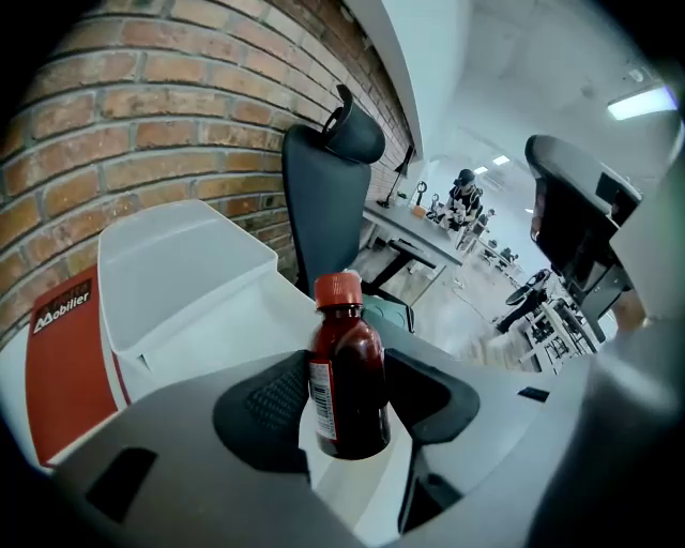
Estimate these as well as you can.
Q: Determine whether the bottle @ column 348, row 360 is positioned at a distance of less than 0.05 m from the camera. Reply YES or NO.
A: NO.
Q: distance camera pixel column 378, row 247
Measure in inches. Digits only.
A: 92.2
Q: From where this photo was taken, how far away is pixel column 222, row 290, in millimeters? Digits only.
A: 132
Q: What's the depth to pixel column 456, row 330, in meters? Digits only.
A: 1.548
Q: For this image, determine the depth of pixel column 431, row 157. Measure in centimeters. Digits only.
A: 168.1
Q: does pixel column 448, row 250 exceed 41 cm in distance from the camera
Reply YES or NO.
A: YES.
